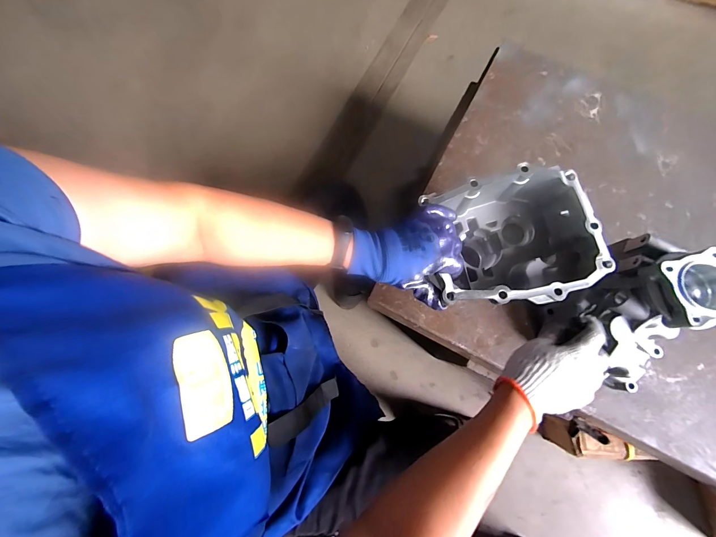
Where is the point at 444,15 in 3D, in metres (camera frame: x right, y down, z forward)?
(0.360, -1.048, 1.309)

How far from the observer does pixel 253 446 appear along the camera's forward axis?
0.871 feet

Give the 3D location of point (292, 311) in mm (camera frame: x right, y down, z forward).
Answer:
(-95, 61, 454)

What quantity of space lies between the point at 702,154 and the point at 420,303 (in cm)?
69.8

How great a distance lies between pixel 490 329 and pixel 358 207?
0.340 meters

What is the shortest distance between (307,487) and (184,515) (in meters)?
0.271

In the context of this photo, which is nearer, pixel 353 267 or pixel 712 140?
pixel 353 267

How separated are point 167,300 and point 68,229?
7.8 centimetres

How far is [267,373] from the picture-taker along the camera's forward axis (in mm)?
387

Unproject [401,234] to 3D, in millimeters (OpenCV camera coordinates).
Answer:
(56, -44, 406)

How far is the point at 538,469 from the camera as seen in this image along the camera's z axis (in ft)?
2.911

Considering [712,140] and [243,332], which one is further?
[712,140]

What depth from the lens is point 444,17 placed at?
130.8 cm

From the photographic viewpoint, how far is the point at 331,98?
121.2cm

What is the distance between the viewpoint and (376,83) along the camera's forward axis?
3.945 feet

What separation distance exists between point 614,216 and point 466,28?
1.098m

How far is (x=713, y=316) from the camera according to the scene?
0.407 metres

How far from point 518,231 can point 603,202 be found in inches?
10.80

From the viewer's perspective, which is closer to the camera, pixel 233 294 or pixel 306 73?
pixel 233 294

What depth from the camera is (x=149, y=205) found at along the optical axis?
283 millimetres

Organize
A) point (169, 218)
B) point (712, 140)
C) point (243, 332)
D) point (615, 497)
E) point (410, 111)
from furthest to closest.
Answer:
point (410, 111)
point (615, 497)
point (712, 140)
point (243, 332)
point (169, 218)

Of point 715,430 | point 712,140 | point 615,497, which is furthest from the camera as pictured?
point 615,497

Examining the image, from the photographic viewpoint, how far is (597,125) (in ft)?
2.316
